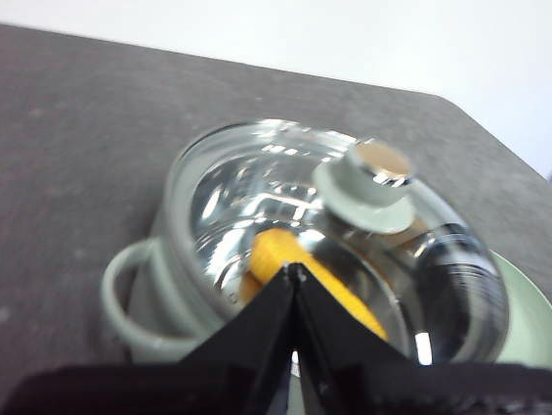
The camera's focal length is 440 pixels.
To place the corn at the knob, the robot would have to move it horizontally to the right in the image.
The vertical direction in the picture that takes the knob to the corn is down.
